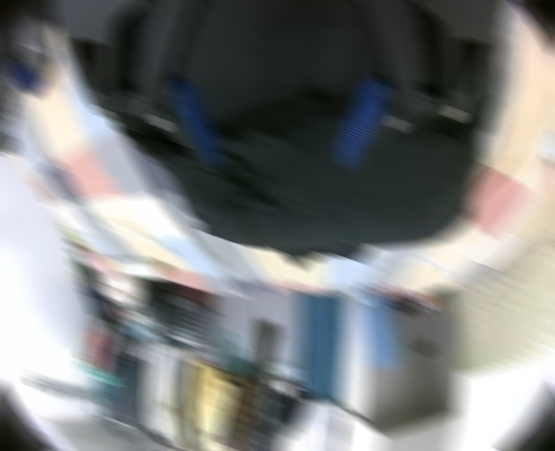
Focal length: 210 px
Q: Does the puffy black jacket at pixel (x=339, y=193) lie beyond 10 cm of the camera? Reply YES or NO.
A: YES.
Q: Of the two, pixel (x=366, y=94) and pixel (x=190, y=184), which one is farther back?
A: Pixel (x=190, y=184).
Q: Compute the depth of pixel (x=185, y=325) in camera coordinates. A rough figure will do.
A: ~155 cm.
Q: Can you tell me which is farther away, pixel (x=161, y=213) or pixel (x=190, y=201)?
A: Pixel (x=161, y=213).
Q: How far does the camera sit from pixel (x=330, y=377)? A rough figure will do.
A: ~149 cm.
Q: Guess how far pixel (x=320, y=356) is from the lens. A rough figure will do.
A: ~164 cm.
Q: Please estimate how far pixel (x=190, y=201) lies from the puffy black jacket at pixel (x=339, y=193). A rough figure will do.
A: ~22 cm.
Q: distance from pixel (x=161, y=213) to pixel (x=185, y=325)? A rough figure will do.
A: ~150 cm.
